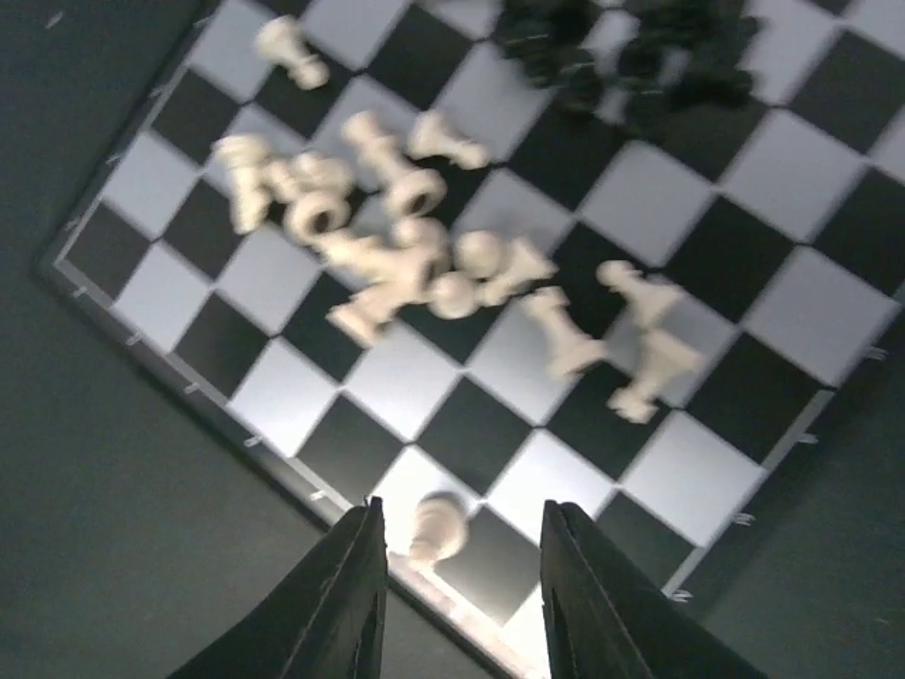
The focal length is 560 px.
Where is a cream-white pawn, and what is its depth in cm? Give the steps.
Pixel: (431, 137)
Edge pixels: (411, 131), (482, 146)
Size in pixels = sqrt((482 - 411)**2 + (146 - 131)**2) = 73 px
Real size ~ 2.4 cm
Depth = focal length * real size / size in pixels = 560 * 2.4 / 73 = 18.4 cm
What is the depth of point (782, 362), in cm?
17.1
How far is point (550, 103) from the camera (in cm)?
18.6
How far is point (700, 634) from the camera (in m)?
0.054
